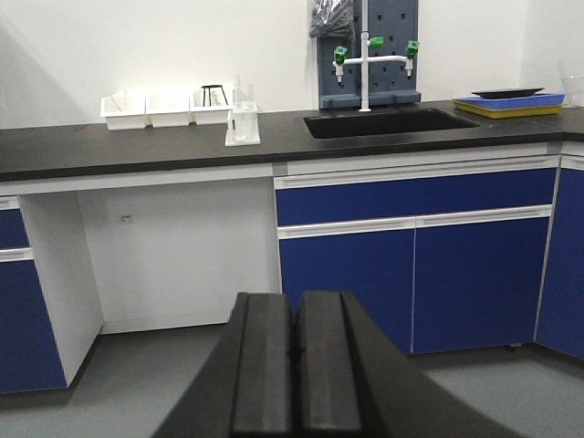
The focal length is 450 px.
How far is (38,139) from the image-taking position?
1550 millimetres

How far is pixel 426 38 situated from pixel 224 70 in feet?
2.684

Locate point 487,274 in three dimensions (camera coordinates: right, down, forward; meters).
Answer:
(0.576, 0.208, 1.344)

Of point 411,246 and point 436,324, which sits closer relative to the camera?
point 411,246

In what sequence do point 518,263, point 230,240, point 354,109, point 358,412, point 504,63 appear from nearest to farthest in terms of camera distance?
1. point 358,412
2. point 518,263
3. point 230,240
4. point 354,109
5. point 504,63

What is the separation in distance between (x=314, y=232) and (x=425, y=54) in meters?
1.023

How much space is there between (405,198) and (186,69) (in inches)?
41.44

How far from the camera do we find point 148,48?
1771mm

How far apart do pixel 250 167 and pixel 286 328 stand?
1.106 meters

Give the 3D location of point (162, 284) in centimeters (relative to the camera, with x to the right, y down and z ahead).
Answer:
(-47.9, 29.8, 168.3)

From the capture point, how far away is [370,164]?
1208mm

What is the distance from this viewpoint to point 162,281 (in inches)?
66.10

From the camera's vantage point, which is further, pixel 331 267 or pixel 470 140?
pixel 331 267

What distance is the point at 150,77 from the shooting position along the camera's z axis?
1805 millimetres

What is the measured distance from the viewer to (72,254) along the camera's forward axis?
1.482 meters

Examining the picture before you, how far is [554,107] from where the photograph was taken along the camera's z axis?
1.449 metres

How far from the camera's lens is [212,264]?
1.671 meters

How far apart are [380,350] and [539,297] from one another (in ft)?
4.955

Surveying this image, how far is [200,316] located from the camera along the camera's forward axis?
1736mm

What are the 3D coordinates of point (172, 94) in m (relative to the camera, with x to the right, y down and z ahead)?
(-0.480, -0.441, 1.831)

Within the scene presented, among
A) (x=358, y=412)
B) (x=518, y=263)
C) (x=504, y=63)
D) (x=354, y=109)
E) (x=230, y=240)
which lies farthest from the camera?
(x=504, y=63)

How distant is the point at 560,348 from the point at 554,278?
220 mm
